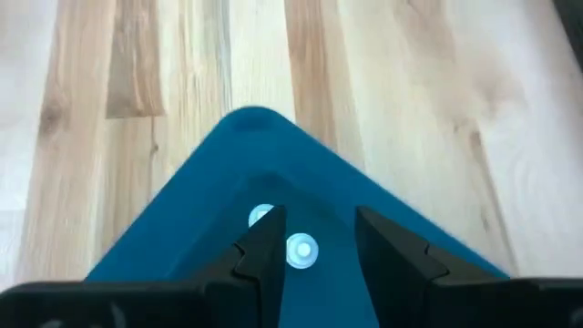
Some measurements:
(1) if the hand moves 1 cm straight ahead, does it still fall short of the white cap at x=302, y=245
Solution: Yes
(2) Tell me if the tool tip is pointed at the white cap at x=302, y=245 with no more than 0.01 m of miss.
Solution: No
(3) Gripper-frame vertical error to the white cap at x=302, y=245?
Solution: Down: 3.1 cm
